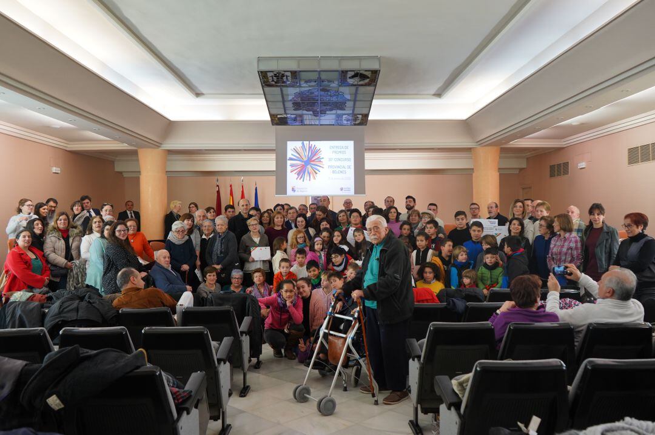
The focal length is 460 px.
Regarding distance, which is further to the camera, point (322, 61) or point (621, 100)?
point (621, 100)

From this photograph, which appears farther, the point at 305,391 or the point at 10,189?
the point at 10,189

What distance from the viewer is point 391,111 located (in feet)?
30.5

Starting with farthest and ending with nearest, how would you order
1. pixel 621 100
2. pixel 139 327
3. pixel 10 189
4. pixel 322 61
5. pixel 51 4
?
pixel 10 189 → pixel 621 100 → pixel 322 61 → pixel 51 4 → pixel 139 327

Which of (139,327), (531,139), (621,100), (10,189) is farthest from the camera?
(531,139)

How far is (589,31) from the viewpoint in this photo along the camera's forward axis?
5488 mm

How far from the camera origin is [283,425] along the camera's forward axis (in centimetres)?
346

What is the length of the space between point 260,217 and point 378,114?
322cm

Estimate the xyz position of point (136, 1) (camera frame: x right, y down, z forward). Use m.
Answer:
(-2.00, -2.26, 4.84)

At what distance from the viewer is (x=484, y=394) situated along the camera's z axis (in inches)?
80.5

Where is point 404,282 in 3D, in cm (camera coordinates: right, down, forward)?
(63, 53, 379)

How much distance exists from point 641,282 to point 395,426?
3.47 metres

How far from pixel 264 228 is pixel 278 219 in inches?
17.1

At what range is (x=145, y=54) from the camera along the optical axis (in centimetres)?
635

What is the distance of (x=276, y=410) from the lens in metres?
3.76

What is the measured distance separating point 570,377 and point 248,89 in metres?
6.85

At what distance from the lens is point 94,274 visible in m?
5.20

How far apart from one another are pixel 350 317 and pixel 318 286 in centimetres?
176

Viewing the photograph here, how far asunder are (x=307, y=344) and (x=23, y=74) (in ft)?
14.3

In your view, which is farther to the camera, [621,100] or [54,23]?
[621,100]

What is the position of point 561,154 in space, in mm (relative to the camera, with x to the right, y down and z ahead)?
(5794, -1552, 11414)

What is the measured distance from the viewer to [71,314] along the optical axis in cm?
343

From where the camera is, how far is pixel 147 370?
6.21 feet
